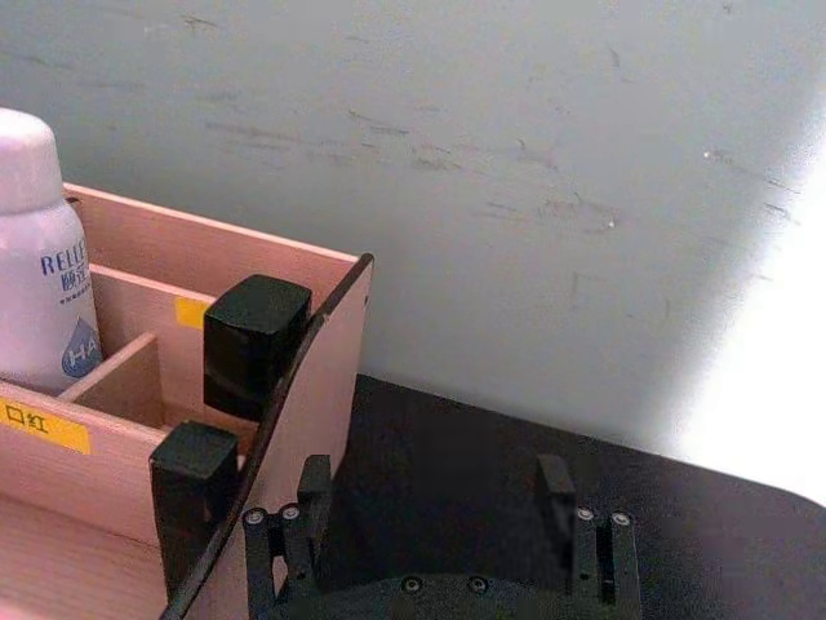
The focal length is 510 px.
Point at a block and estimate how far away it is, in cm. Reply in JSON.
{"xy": [256, 341], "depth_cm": 17.0}
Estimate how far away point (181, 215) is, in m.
0.264
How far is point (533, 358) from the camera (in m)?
0.374
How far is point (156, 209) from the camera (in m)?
0.265
